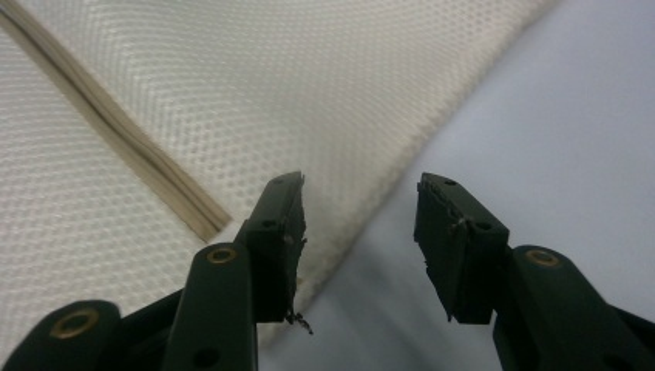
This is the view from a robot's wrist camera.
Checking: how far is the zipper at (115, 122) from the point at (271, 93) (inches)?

2.6 in

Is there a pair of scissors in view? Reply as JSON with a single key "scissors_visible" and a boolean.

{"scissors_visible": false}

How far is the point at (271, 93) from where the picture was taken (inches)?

5.9 in

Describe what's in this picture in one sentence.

Two dark gripper fingers with worn, ragged inner edges are open over the edge of a cream textured mesh fabric with a tan zipper, lying on a plain pale surface.

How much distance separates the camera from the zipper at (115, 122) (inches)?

5.5 in

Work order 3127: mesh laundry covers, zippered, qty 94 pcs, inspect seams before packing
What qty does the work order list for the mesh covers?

The work order lists 94 pcs.

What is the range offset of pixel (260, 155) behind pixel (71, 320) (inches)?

3.2 in

